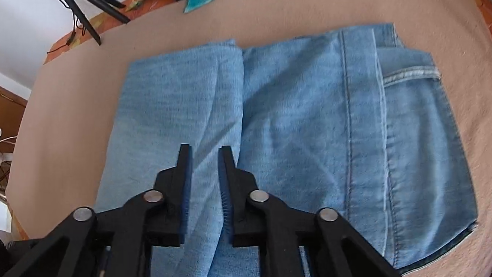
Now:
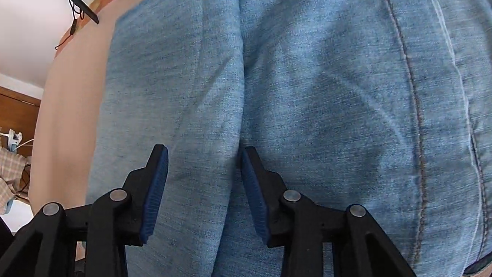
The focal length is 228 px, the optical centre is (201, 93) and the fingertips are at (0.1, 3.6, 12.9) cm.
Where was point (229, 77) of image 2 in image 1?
[231, 136]
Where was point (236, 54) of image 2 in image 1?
[238, 121]
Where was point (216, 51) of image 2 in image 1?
[224, 116]
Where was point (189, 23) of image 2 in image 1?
[204, 89]
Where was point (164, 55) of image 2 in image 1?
[179, 108]
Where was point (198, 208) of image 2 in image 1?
[204, 223]
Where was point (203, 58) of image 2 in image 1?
[213, 119]
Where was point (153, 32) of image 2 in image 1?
[171, 85]
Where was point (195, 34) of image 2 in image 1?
[208, 98]
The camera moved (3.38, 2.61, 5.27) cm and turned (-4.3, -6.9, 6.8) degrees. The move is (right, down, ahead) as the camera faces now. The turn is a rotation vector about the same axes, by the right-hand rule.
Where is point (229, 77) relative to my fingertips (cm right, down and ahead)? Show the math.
Same point in image 1: (231, 136)
Lens distortion: small
With the camera's turn undone = (231, 136) rotated by (4.3, 6.9, -6.8) degrees = (263, 114)
Shift in y = 114 − 77 = 37 px
Pixels from centre = 114 − 93 = 21 px
Depth = (focal length × move down − pixels from centre × move ahead) ÷ shift = (228 × 2.61 − 21 × 5.27) ÷ 37 = (595.08 − 110.67) ÷ 37 = 484.41 ÷ 37 = 13.1 cm
Right of the camera = (x − centre x) × depth ÷ focal length = (229 − 201) × 13.1 ÷ 228 = 1.6 cm
Down from the camera = (y − centre y) × depth ÷ focal length = (77 − 93) × 13.1 ÷ 228 = -0.9 cm
Offset = (right, down, depth) − fingertips = (1.6, -0.9, 13.1) − (0.1, 3.6, 12.9) = (1.5, -4.5, 0.2) cm
If I closed now, would that point be between the fingertips? no
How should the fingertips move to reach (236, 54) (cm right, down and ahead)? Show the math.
Same point in image 1: (238, 121)
Lens distortion: small
With the camera's turn undone = (238, 121) rotated by (4.3, 6.9, -6.8) degrees = (269, 98)
Shift in y = 98 − 54 = 44 px
Pixels from centre = 98 − 93 = 5 px
Depth = (focal length × move down − pixels from centre × move ahead) ÷ shift = (228 × 2.61 − 5 × 5.27) ÷ 44 = (595.08 − 26.35) ÷ 44 = 568.73 ÷ 44 = 12.9 cm
Right of the camera = (x − centre x) × depth ÷ focal length = (236 − 201) × 12.9 ÷ 228 = 2.0 cm
Down from the camera = (y − centre y) × depth ÷ focal length = (54 − 93) × 12.9 ÷ 228 = -2.2 cm
Offset = (right, down, depth) − fingertips = (2.0, -2.2, 12.9) − (0.1, 3.6, 12.9) = (1.9, -5.8, 0.0) cm
If I closed now, would that point be between the fingertips? no
